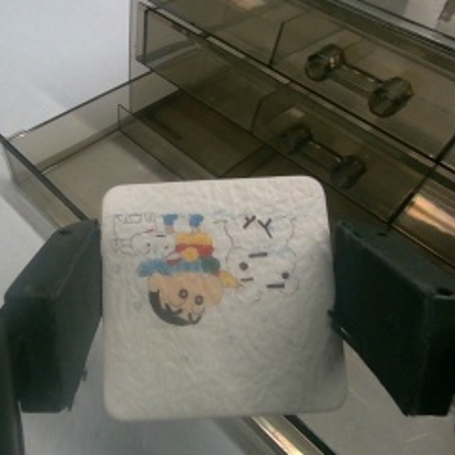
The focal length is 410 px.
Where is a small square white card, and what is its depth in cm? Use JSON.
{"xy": [222, 345], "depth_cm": 8.5}
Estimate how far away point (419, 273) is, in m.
0.068
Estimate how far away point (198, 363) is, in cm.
8.5
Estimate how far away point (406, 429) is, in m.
0.151
